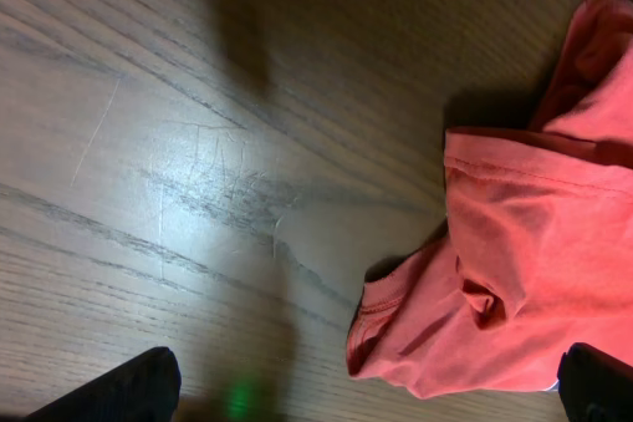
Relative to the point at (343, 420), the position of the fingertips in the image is higher.
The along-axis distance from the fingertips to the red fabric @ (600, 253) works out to 12.1 cm.
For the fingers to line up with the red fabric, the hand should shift 12.7 cm right.
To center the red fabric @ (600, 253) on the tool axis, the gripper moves 12.7 cm right and 3.9 cm down.
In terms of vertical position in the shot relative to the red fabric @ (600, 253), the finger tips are further down.
